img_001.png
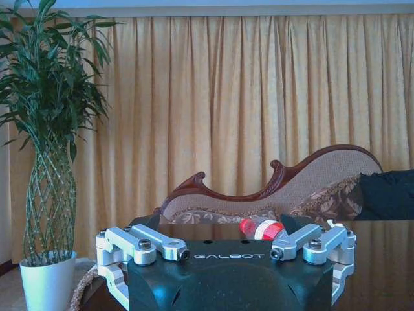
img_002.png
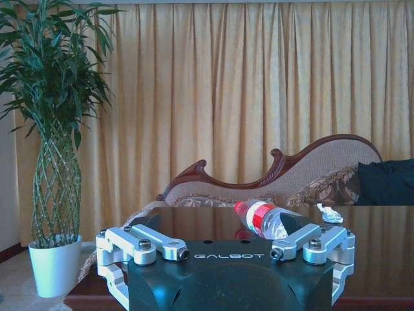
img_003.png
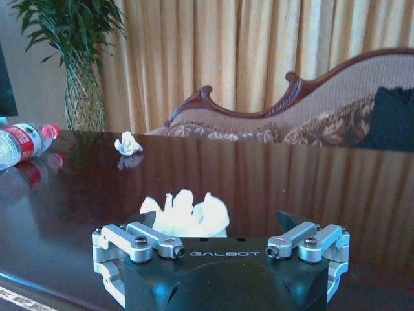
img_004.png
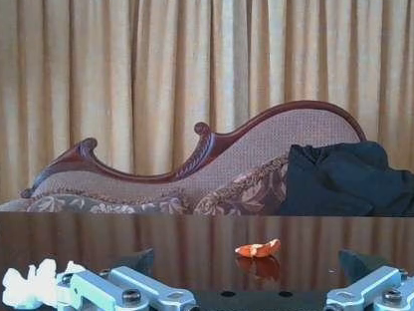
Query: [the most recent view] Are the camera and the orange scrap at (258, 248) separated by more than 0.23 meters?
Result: yep
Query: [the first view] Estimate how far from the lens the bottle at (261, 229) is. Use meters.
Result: 0.45 meters
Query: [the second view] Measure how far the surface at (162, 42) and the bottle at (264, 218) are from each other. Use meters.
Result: 2.30 meters
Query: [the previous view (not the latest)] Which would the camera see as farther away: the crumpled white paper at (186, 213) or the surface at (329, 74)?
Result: the surface at (329, 74)
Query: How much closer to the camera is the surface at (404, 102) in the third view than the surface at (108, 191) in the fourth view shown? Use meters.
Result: 0.89 meters
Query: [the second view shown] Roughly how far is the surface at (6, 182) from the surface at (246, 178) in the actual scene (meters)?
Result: 2.17 meters
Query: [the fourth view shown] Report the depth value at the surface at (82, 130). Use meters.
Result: 2.46 meters
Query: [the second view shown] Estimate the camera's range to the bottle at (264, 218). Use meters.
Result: 0.45 meters
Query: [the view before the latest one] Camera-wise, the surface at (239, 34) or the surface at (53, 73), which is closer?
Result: the surface at (239, 34)
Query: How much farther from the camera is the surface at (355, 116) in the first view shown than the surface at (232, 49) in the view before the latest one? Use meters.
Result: 0.33 meters
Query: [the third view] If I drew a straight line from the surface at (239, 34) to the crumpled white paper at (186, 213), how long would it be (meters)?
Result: 2.12 meters
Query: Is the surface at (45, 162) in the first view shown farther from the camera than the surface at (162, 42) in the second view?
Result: nope
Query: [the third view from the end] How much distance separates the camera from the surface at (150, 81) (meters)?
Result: 2.35 meters
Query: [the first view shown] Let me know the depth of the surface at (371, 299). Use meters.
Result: 0.32 meters
